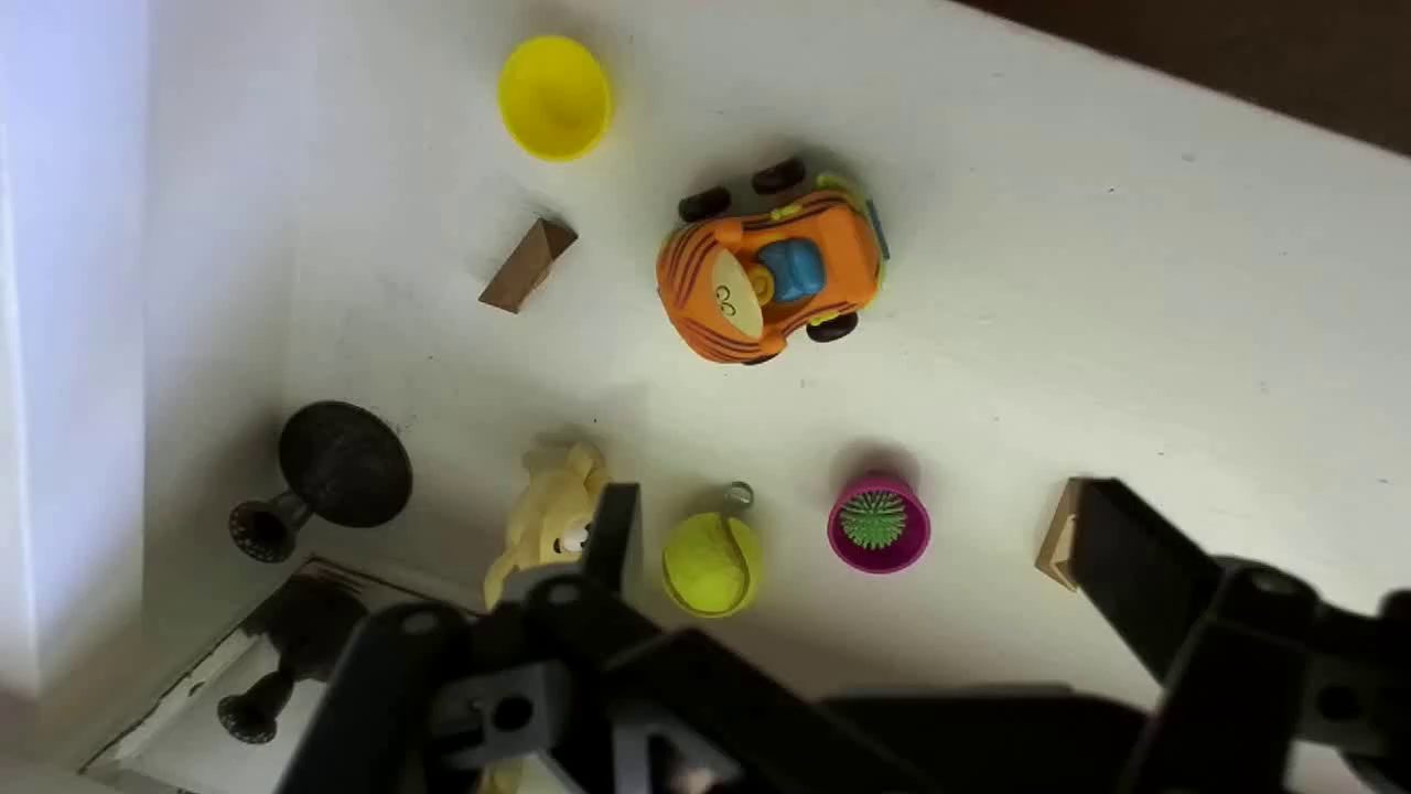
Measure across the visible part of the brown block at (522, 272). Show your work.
Real span ≈ 6.5 cm
Endpoints: (496, 307), (562, 221)
Span in the image = √((562 − 496)² + (307 − 221)²) = 108 px
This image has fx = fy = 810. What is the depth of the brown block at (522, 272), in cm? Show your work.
Distance from the camera = focal length × real span / span in the image = 810 × 6.5 / 108 = 48.8 cm
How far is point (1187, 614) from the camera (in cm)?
12.4
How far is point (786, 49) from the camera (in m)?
0.41
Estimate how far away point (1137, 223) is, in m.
0.42
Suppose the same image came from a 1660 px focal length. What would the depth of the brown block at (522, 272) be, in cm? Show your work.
Distance from the camera = focal length × real span / span in the image = 1660 × 6.5 / 108 = 99.9 cm
